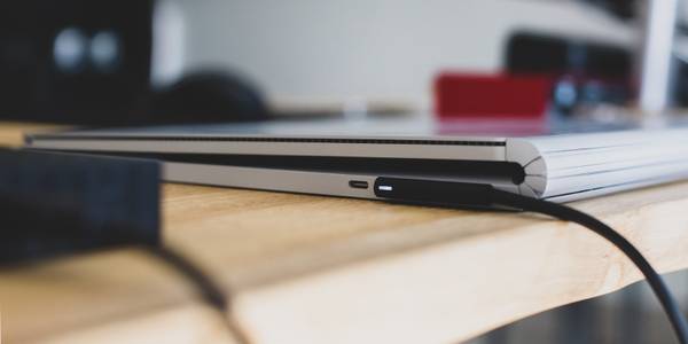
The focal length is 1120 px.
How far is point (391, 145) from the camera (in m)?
0.81
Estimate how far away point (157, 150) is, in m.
0.86
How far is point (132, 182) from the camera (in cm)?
74.4
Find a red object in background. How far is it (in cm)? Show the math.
Position in the image: (491, 96)
Edge pixels: (435, 95), (549, 96)
Span in pixels = sqrt((549 - 435)**2 + (96 - 95)**2) = 114 px
Actual span ~ 12.5 cm
Depth = focal length * actual span / span in pixels = 1120 * 12.5 / 114 = 122.8 cm
